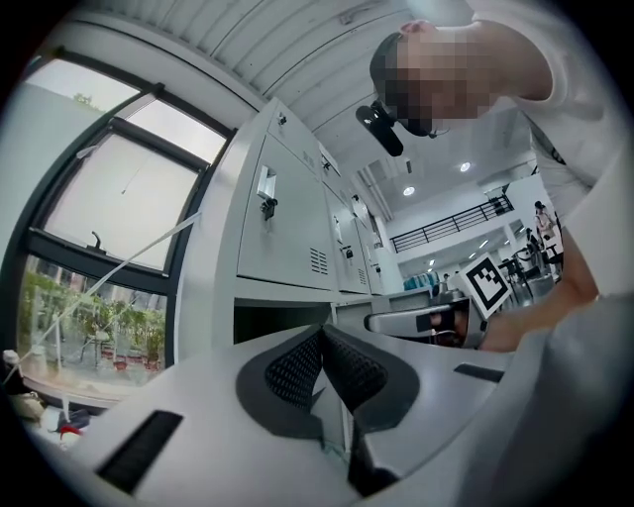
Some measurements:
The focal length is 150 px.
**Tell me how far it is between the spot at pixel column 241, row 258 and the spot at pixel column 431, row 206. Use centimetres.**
About 774.0 centimeters

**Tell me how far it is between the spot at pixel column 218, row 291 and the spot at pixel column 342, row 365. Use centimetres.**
About 16.9 centimeters

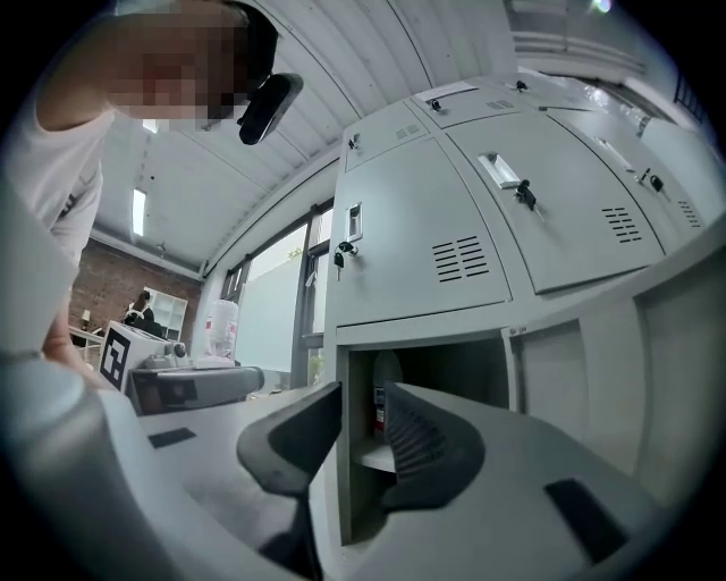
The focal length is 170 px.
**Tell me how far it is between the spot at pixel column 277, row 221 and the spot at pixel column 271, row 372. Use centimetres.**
About 181.9 centimeters

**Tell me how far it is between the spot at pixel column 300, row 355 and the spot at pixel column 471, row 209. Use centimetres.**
About 138.9 centimeters

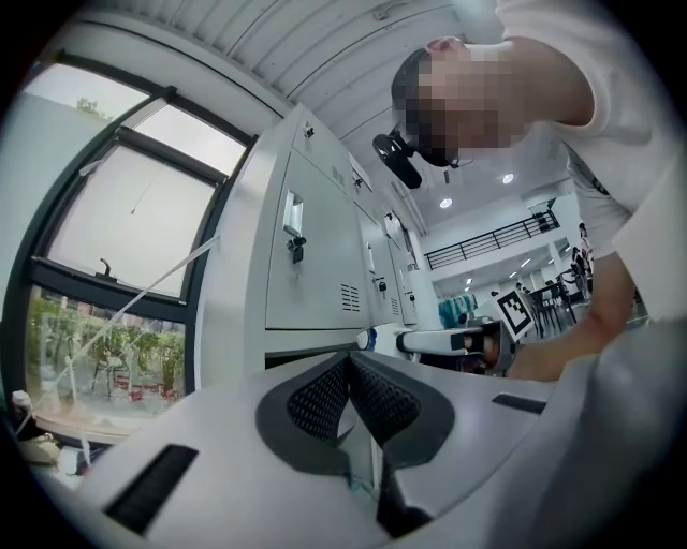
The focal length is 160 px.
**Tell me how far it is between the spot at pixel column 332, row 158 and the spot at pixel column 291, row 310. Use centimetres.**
About 58.5 centimeters

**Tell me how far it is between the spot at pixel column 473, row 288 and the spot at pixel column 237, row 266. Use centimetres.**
About 783.0 centimeters

